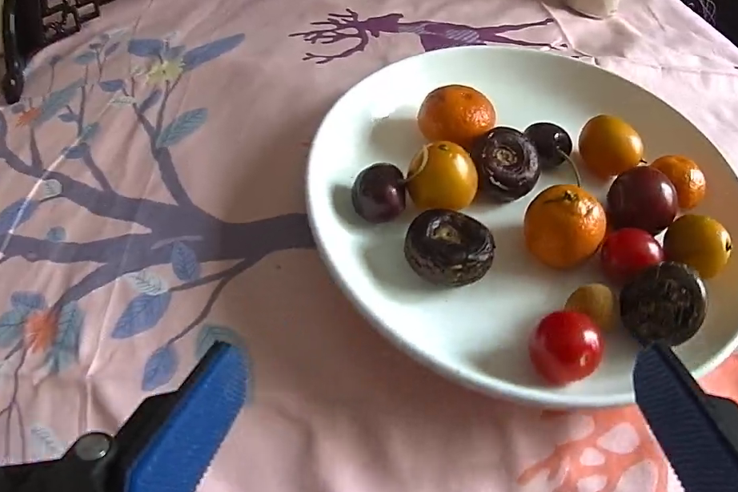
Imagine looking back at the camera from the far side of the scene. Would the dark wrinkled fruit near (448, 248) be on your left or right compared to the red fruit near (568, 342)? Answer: right
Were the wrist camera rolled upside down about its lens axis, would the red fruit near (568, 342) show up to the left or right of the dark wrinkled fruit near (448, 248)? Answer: left
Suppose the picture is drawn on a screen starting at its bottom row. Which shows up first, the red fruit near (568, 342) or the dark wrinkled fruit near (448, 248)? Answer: the red fruit
